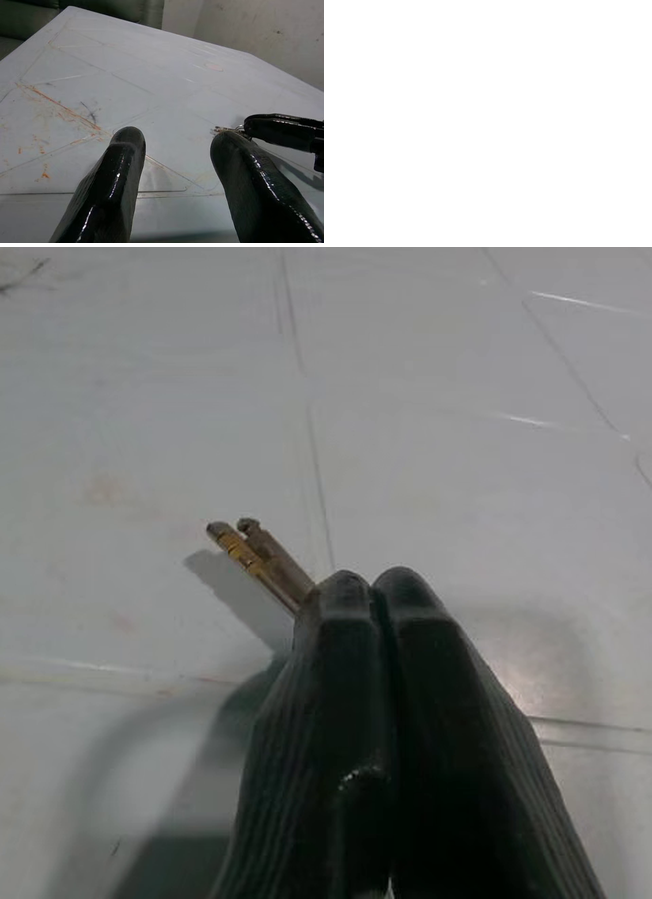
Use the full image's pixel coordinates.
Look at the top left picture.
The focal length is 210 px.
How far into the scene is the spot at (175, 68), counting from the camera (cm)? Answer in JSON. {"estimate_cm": 41.2}
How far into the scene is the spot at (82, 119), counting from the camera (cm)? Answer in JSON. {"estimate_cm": 19.9}
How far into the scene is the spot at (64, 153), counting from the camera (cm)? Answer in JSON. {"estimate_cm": 15.7}
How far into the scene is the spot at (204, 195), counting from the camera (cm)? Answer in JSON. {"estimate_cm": 15.9}
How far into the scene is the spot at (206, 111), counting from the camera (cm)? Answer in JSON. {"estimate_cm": 28.3}
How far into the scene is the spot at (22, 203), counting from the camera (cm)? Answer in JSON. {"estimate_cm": 11.9}
